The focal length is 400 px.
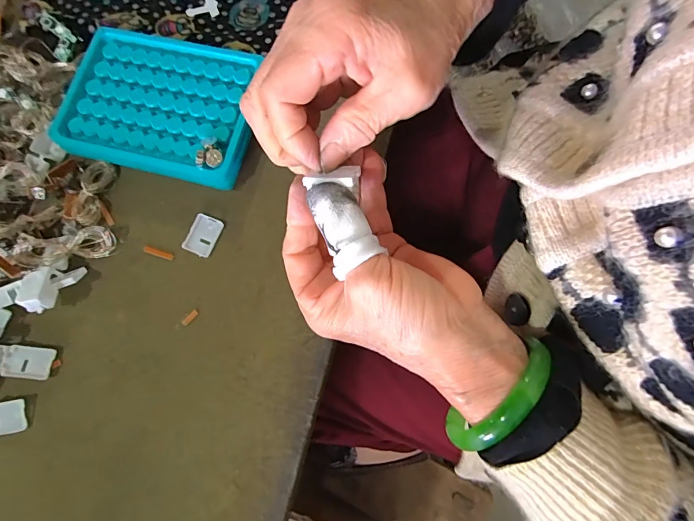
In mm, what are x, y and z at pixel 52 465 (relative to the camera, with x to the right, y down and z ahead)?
(-183, 127, 246)

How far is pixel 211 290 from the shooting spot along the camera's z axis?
0.27 meters

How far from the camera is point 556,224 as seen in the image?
0.682 feet

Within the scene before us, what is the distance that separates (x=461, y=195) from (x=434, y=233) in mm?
41

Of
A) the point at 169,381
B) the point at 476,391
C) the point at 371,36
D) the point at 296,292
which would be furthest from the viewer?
the point at 169,381

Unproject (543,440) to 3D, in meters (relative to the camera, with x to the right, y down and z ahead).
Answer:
(0.094, 0.086, 0.188)

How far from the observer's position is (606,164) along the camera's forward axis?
0.520 feet

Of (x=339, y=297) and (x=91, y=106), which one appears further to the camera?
(x=91, y=106)

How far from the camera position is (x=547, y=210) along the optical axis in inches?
8.27

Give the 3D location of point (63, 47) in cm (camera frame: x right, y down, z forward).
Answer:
(-21.4, -16.1, 29.9)

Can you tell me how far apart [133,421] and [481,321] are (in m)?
0.22

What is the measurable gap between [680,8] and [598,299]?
0.12 meters

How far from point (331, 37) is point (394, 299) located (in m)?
0.12

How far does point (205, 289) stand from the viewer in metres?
0.27

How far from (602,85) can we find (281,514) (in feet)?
0.99

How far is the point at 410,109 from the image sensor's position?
18.7cm

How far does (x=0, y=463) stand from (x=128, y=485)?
89 millimetres

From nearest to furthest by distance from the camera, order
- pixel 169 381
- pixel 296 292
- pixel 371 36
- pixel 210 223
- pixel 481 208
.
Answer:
pixel 371 36
pixel 296 292
pixel 169 381
pixel 210 223
pixel 481 208

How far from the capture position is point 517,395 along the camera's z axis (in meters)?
0.20

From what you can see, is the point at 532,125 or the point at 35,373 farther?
the point at 35,373

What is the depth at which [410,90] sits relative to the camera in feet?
0.59

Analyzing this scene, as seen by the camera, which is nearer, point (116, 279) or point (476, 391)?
point (476, 391)

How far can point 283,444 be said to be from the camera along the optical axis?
24.2cm
